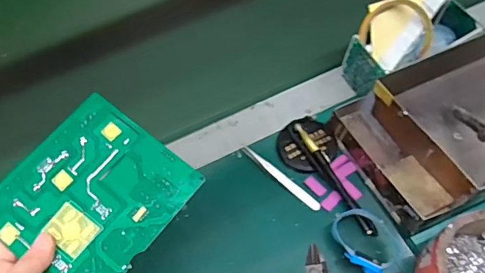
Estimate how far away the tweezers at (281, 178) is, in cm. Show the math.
Edge pixels: (242, 147), (320, 209)
Physical size parallel to the image plane ≈ 11.6 cm
Size in the image = sqrt((320 - 242)^2 + (209 - 147)^2) = 100 px
Focal length ≈ 460 px
Depth = focal length * physical size / size in the image = 460 * 11.6 / 100 = 53.4 cm
